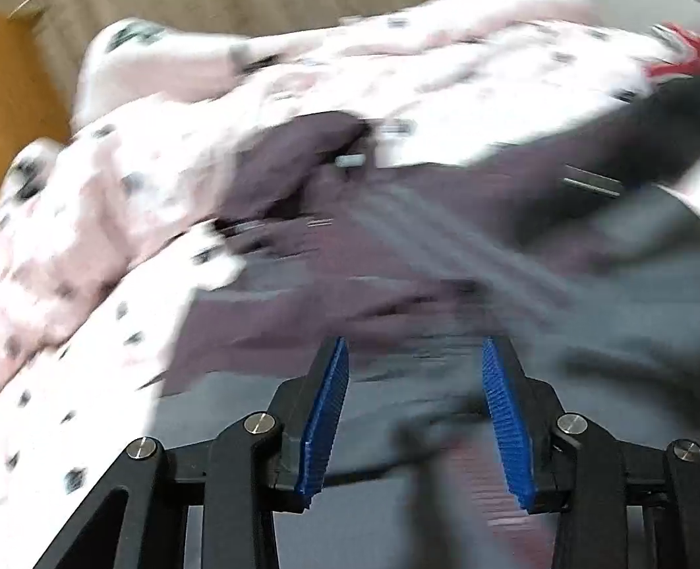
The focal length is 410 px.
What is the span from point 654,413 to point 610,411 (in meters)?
0.021

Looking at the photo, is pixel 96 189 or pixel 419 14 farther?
pixel 419 14

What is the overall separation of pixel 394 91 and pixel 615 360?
0.456m

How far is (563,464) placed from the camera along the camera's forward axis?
2.57 inches

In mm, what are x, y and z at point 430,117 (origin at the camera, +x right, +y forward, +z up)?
(95, 460, 204)

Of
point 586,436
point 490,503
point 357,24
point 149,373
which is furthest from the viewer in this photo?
point 357,24

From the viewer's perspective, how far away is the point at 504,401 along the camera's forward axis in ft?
0.292

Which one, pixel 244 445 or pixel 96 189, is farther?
pixel 96 189

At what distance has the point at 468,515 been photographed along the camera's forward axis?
0.138 meters

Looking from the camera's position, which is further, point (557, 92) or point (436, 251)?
point (557, 92)

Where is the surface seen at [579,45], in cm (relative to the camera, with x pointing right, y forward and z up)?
(36.6, 50.0, 39.0)

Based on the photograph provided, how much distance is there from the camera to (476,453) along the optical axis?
0.153m

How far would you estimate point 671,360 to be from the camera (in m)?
0.139

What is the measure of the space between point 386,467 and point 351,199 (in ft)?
0.905

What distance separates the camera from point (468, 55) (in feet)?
1.576

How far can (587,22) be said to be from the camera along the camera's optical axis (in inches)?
22.25

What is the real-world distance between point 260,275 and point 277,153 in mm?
183

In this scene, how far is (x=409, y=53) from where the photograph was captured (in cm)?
56.8

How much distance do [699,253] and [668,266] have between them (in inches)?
0.83

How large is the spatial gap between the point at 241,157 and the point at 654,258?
1.582ft

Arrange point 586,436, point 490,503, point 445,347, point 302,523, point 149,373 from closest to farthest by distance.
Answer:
point 586,436 → point 490,503 → point 302,523 → point 445,347 → point 149,373

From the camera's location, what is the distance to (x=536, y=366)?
0.562 ft

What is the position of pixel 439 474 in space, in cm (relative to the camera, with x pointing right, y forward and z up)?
(3.5, 15.4, -8.1)
